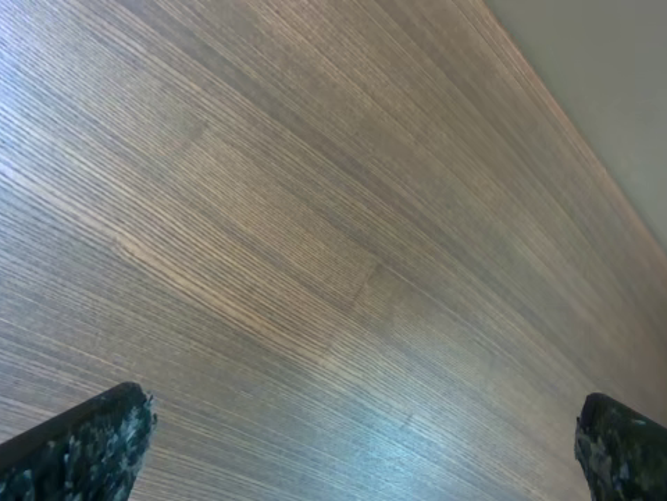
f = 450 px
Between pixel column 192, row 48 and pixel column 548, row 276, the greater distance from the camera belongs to pixel column 548, row 276.
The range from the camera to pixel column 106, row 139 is 11 inches.
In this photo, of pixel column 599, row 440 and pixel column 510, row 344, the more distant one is pixel column 510, row 344.
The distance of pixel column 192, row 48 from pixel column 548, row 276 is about 16 inches.
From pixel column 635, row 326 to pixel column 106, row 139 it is 25 inches.
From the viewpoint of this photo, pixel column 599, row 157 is 21 inches away.
